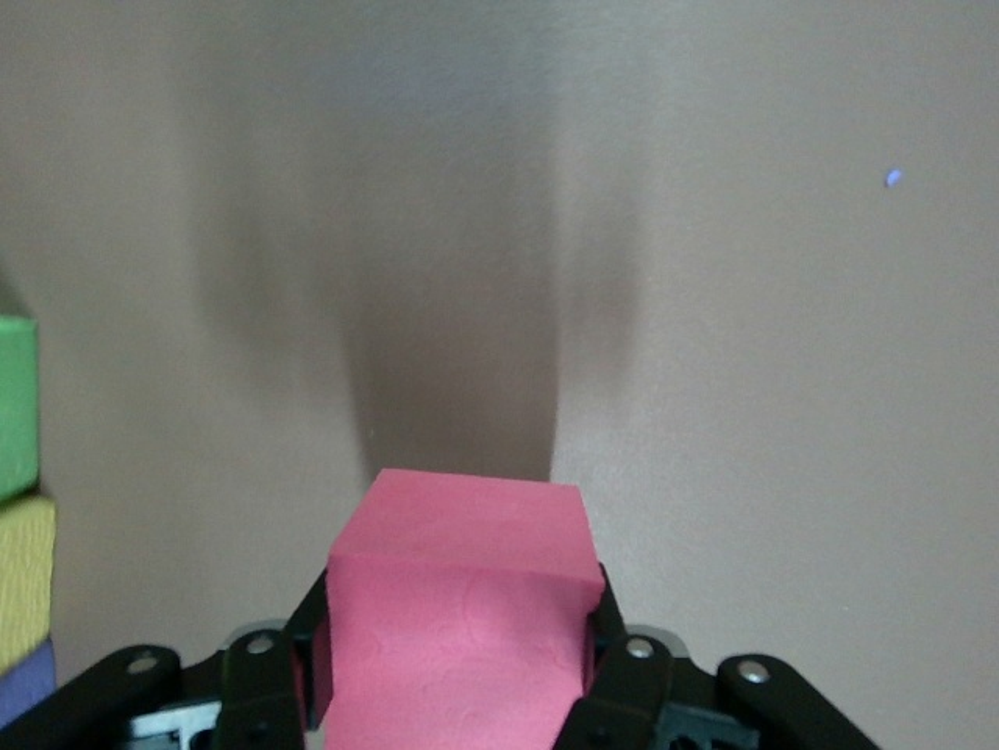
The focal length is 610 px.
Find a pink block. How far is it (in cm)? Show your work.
Location: (465, 582)
Edge pixels: (332, 609), (586, 614)
Size in pixels = √((586 - 332)² + (614 - 609)²) = 254 px
Real size ≈ 5.5 cm
Depth = focal length × real size / size in pixels = 610 × 5.5 / 254 = 13.2 cm
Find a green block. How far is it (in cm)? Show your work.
Location: (19, 332)
Edge pixels: (19, 317), (19, 492)
Size in pixels = 492 - 317 = 175 px
Real size ≈ 6.2 cm
Depth = focal length × real size / size in pixels = 610 × 6.2 / 175 = 21.6 cm
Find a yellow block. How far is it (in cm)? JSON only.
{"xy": [25, 516], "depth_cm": 21.2}
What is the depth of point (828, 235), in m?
0.20
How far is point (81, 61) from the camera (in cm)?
18.8
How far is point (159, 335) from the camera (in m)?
0.21
